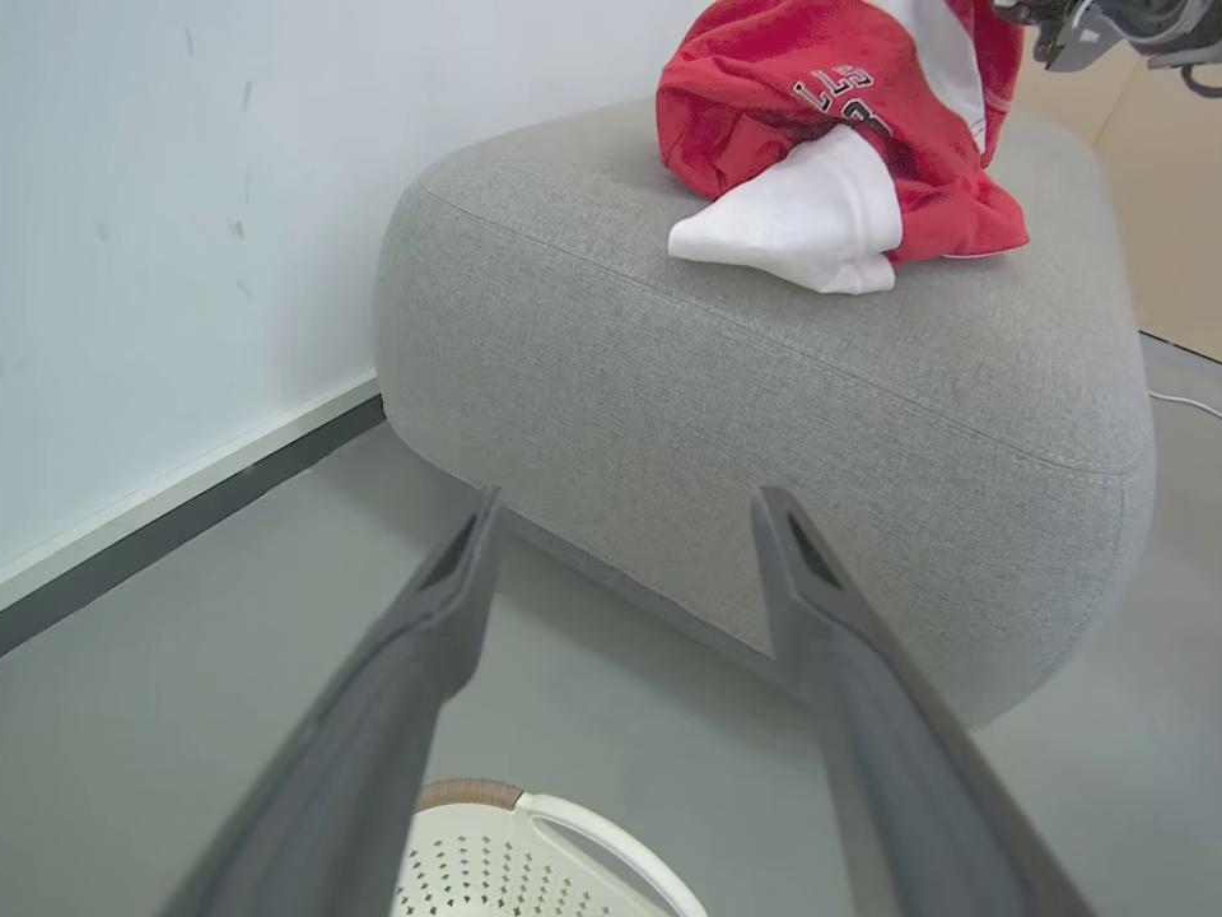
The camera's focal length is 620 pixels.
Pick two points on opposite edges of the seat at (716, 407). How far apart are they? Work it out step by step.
Actual size ≈ 53.1 cm
Edges: (380, 390), (1153, 431)
Size in pixels = √((1153 − 380)² + (431 − 390)²) = 774 px
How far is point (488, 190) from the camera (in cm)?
41.8
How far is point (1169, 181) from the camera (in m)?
1.16
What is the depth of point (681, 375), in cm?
37.6
